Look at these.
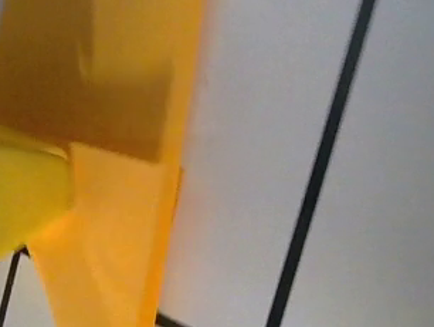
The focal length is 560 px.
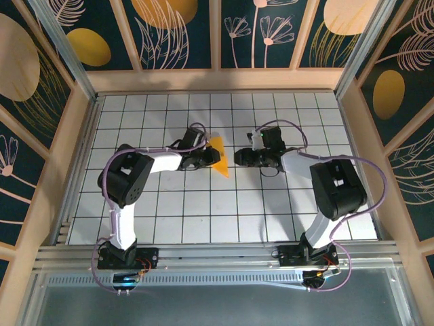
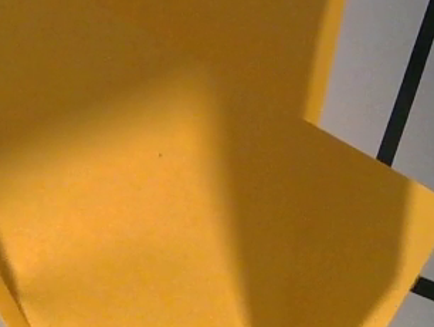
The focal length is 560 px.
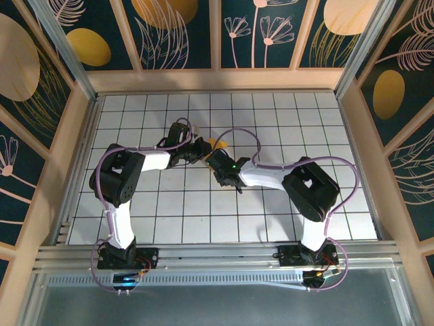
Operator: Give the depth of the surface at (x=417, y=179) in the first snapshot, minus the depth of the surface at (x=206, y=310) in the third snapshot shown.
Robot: 1.0 inches
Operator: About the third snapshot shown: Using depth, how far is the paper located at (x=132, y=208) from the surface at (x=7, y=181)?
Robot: 0.9 inches
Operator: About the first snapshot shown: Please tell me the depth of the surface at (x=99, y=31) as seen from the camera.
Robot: 7.2 inches
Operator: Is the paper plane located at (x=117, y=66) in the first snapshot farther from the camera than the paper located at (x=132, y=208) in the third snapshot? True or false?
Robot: true
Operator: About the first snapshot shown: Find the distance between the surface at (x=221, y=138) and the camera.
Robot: 6.1 inches
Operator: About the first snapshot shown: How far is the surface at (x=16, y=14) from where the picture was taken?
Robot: 8.2 inches
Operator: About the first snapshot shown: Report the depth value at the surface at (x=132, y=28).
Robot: 6.8 inches
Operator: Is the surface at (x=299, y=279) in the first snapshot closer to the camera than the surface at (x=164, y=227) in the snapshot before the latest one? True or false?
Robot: false
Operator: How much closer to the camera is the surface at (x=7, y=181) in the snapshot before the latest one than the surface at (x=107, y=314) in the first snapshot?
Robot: 2.6 inches
